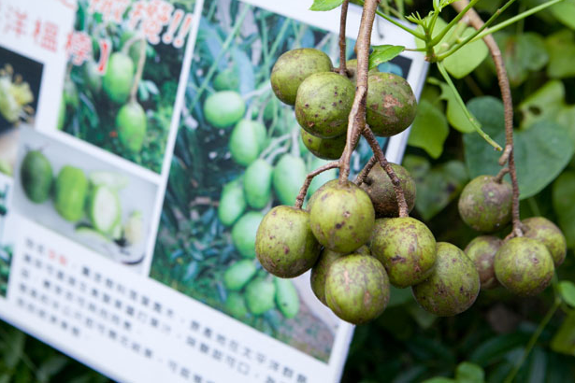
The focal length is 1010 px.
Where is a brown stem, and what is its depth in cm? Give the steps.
Position in the image: (388, 171)
Opposite edges: (366, 127), (408, 216)
Span in the image = √((408 − 366)² + (216 − 127)²) = 98 px
Real span ≈ 6.3 cm
Depth = focal length × real span ÷ span in the image = 1010 × 6.3 ÷ 98 = 64.9 cm
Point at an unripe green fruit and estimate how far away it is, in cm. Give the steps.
Position in the image: (449, 283)
Opposite edges: (435, 315), (462, 250)
Span in the image = √((462 − 435)² + (315 − 250)²) = 70 px
Real span ≈ 4.6 cm
Depth = focal length × real span ÷ span in the image = 1010 × 4.6 ÷ 70 = 66.4 cm
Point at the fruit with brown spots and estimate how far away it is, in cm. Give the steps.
Position in the image: (286, 242)
Opposite edges: (280, 205), (292, 276)
Span in the image = √((292 − 280)² + (276 − 205)²) = 72 px
Real span ≈ 4.7 cm
Depth = focal length × real span ÷ span in the image = 1010 × 4.7 ÷ 72 = 65.9 cm
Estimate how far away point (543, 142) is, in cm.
91.8
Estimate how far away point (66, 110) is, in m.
0.989
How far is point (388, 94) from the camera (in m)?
0.681
